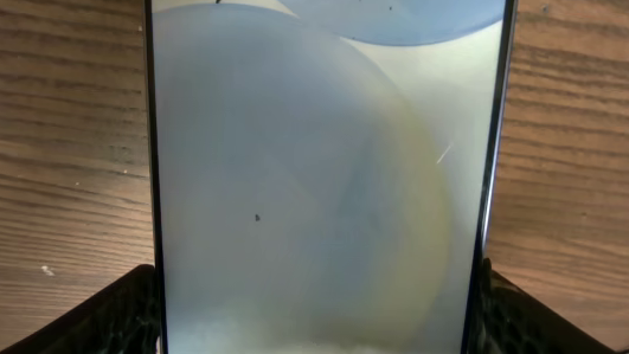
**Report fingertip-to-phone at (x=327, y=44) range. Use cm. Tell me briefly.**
About 5.8 centimeters.

